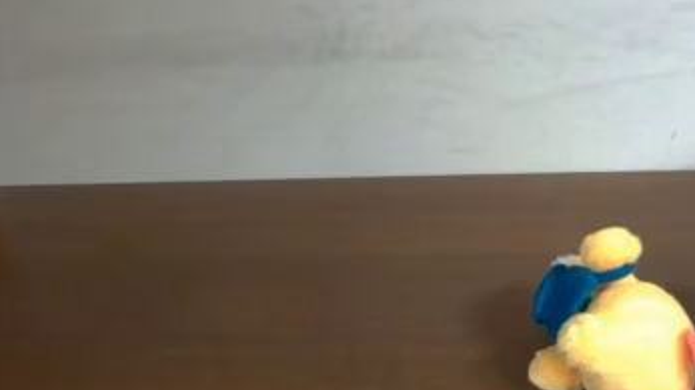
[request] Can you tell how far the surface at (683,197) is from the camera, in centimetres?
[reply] Around 52.9 cm.
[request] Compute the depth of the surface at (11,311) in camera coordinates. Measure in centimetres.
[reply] The camera is 49.2 cm from the surface at (11,311).
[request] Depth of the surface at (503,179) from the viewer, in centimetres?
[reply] It's about 60.2 cm away.
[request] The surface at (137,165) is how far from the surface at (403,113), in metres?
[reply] That's roughly 0.279 m.
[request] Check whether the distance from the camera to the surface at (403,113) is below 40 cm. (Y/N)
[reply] N
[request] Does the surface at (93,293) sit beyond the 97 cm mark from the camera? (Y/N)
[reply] N
